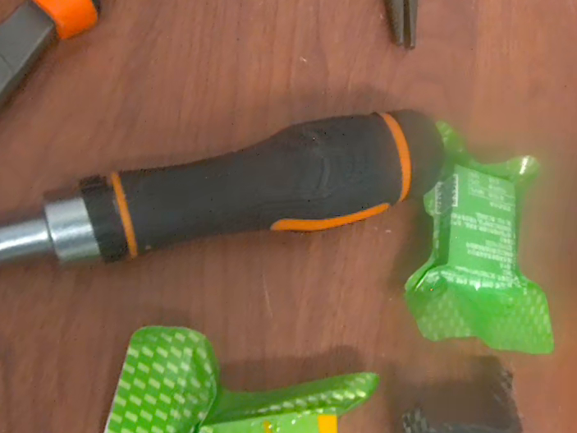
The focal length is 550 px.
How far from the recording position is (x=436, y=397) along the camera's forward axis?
20.9 cm

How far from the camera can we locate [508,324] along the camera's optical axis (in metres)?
0.204

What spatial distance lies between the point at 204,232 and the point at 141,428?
57 millimetres

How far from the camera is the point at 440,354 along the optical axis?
0.214 meters

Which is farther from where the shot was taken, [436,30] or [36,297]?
[436,30]

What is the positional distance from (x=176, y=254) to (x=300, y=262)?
0.139ft

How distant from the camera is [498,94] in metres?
0.254

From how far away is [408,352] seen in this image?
0.690 ft

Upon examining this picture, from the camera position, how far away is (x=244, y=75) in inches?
8.57

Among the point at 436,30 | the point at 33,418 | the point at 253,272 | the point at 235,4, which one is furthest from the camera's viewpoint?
the point at 436,30

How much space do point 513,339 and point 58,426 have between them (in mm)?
154

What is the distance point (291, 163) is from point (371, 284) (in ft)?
0.197

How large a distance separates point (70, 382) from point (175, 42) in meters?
0.111

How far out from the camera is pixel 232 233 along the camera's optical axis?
202 millimetres

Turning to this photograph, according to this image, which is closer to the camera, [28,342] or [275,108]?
[28,342]

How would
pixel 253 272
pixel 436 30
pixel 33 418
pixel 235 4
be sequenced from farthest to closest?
pixel 436 30 > pixel 235 4 > pixel 253 272 > pixel 33 418

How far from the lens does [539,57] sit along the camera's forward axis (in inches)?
10.59

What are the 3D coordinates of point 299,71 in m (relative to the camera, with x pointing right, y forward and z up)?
(0.006, 0.225, 0.054)

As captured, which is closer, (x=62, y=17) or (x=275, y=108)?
(x=62, y=17)

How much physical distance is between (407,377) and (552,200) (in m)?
0.114

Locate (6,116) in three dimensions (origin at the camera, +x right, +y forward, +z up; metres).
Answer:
(-0.082, 0.192, 0.028)

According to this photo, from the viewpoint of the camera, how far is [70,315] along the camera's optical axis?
0.184 meters

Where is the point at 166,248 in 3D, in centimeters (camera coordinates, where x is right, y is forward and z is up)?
(-3.8, 19.5, -1.0)
